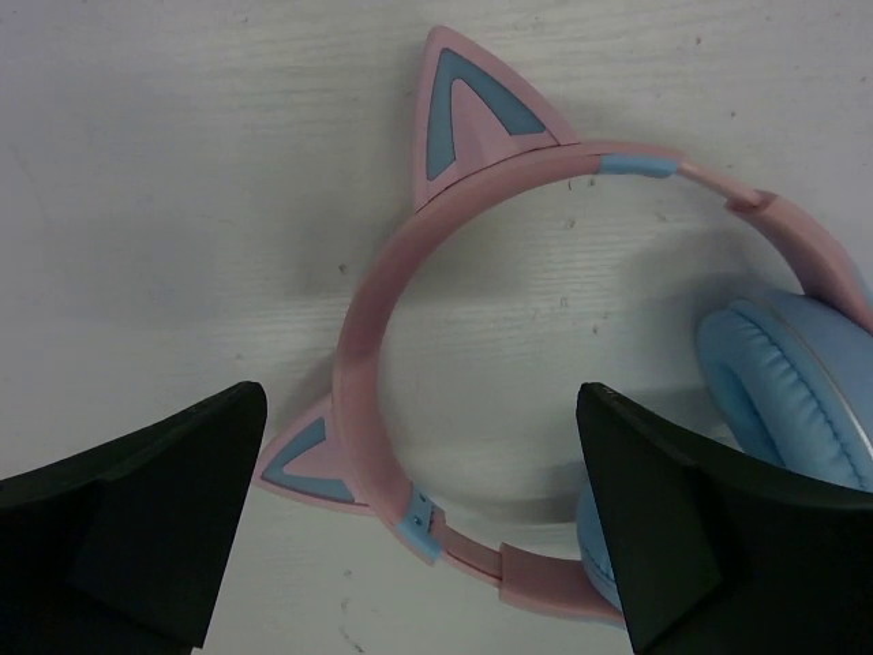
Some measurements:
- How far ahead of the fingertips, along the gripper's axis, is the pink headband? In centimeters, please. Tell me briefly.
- 6.6 centimeters ahead.
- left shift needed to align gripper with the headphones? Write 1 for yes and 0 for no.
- 0
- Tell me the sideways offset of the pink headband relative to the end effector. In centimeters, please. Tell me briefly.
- Around 2.8 centimeters to the right.
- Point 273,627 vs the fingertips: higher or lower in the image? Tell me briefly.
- In the image, point 273,627 appears lower than the fingertips.
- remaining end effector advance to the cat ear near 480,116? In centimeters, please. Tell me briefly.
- About 7.2 centimeters.
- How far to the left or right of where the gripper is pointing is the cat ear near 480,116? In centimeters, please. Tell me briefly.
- It's 1.8 centimeters to the right.
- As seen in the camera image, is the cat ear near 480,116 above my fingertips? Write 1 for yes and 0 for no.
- 1.
